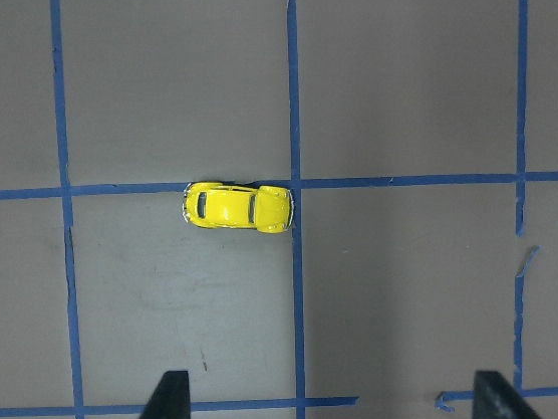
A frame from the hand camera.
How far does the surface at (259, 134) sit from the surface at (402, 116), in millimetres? Roughly 153 millimetres.
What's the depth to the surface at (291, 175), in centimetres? Maybe 49.5 centimetres.
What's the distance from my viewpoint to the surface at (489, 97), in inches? It's roughly 19.2 inches from the lens.
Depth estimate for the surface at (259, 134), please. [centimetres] Around 49.2 centimetres.
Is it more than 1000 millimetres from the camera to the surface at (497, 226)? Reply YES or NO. NO
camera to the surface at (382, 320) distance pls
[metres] Around 0.504 metres.
